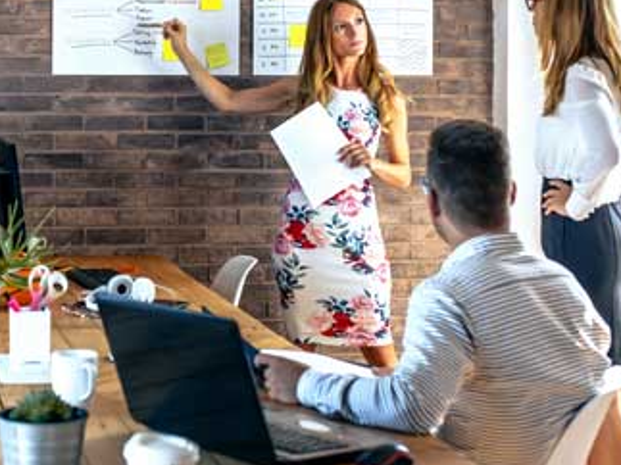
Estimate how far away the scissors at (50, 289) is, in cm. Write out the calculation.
Opposite edges: (41, 264), (41, 309)
Real span across the line of sight: about 9.5 cm
Span in the image = 309 - 264 = 45 px
Focal length: about 1550 px
Depth = focal length * real span / span in the image = 1550 * 9.5 / 45 = 327.2 cm
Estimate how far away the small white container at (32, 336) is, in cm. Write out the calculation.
Opposite edges: (29, 307), (29, 363)
Real span across the line of sight: about 11.6 cm
Span in the image = 363 - 307 = 56 px
Depth = focal length * real span / span in the image = 1550 * 11.6 / 56 = 321.1 cm
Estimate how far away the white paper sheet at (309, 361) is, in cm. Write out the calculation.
Opposite edges: (266, 349), (371, 375)
Real span across the line of sight: about 21.7 cm
Span in the image = sqrt((371 - 266)^2 + (375 - 349)^2) = 108 px
Depth = focal length * real span / span in the image = 1550 * 21.7 / 108 = 311.4 cm
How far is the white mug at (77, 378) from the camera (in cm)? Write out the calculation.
Opposite edges: (74, 348), (74, 406)
Real span across the line of sight: about 10.0 cm
Span in the image = 406 - 348 = 58 px
Depth = focal length * real span / span in the image = 1550 * 10.0 / 58 = 267.2 cm
